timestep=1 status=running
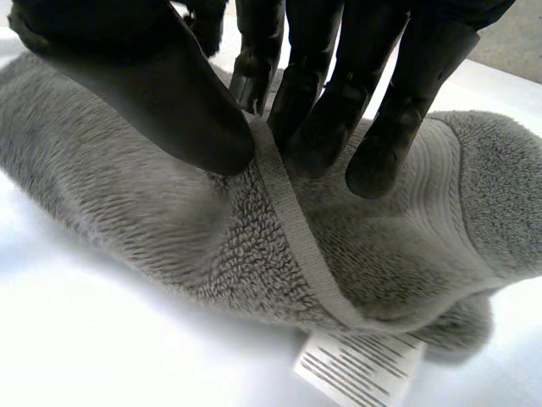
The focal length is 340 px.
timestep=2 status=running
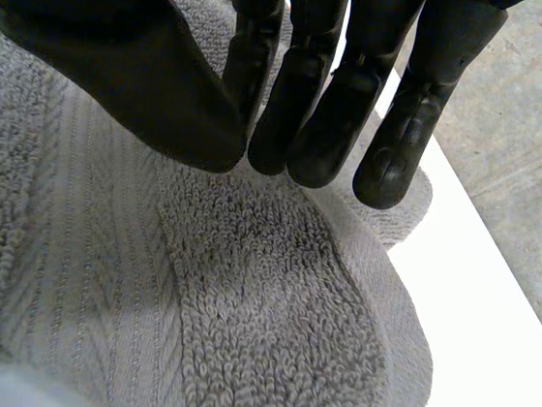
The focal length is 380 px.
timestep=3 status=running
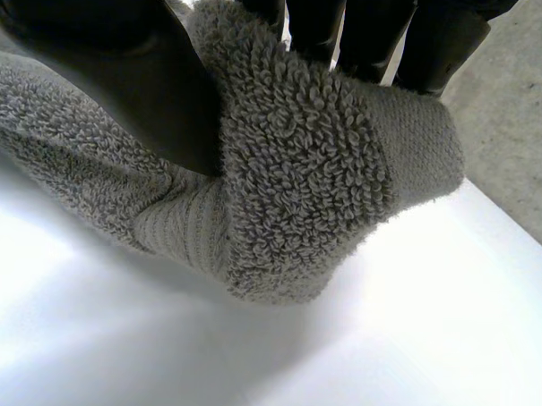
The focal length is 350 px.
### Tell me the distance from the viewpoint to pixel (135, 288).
23.4 centimetres

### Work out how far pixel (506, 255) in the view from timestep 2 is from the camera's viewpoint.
48.8 centimetres

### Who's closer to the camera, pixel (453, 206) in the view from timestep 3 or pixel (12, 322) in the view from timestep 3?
pixel (12, 322) in the view from timestep 3

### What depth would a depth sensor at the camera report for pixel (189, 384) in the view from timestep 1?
21.8 centimetres

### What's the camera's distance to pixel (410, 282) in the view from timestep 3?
34.3 centimetres

